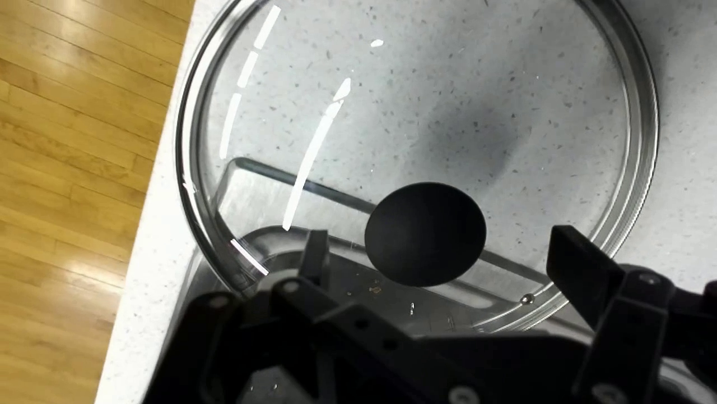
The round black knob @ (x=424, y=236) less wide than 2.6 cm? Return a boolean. False
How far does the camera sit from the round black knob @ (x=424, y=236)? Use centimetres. Roughly 19.4 cm from the viewpoint.
